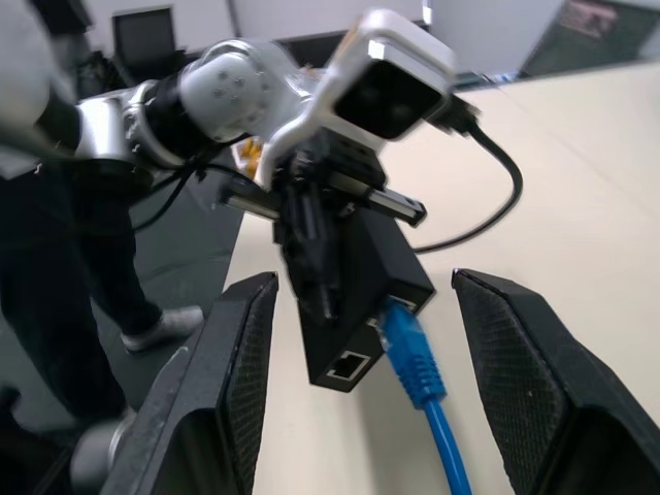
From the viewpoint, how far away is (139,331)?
103.3cm

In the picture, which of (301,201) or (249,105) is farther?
(249,105)

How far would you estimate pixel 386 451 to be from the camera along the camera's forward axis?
225mm

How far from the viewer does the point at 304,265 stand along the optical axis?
0.159m

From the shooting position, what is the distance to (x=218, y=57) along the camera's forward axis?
0.254 meters

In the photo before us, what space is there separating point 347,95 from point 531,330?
0.134 meters

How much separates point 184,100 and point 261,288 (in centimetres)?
22.2

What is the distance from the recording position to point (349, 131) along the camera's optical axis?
0.194m

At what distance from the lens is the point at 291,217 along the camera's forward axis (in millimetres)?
176

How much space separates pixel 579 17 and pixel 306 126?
1.007 m

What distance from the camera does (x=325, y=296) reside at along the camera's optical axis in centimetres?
15.2

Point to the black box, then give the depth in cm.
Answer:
(361, 299), 14.2 cm

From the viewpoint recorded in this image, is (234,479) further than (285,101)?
No

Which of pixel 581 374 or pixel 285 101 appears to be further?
pixel 285 101

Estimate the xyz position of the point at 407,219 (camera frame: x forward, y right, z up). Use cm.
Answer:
(21.3, 4.3, 1.5)

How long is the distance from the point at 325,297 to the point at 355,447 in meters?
0.124

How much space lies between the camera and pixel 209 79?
25.4cm

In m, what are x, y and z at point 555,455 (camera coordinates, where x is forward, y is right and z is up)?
(0.062, 0.036, -0.032)
